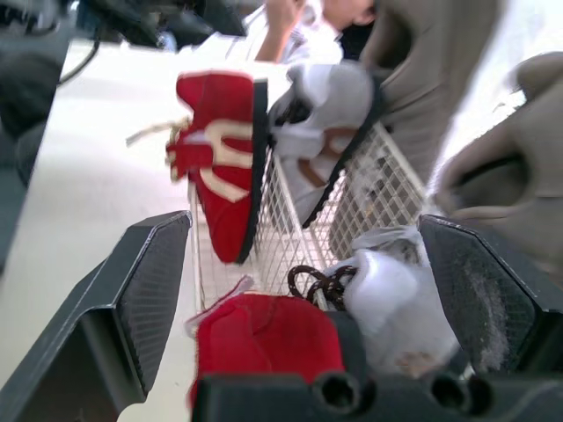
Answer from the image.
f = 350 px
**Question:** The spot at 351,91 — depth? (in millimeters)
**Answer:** 252mm

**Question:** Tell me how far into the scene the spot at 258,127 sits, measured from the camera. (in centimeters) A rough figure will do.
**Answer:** 25cm

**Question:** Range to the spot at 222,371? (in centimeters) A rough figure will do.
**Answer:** 13cm

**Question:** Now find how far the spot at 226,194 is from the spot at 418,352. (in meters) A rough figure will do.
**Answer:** 0.18m

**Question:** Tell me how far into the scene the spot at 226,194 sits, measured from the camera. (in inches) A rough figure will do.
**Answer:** 11in

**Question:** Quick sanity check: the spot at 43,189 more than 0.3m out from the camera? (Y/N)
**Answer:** Y

